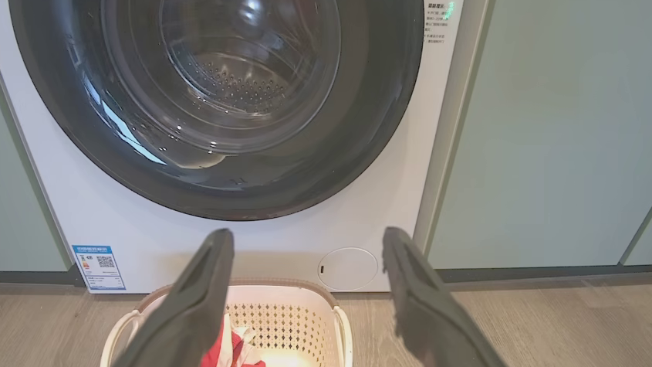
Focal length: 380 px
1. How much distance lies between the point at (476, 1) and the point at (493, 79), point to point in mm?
106 mm.
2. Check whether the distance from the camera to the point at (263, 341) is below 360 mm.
No.
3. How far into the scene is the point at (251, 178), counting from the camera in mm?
555 mm.
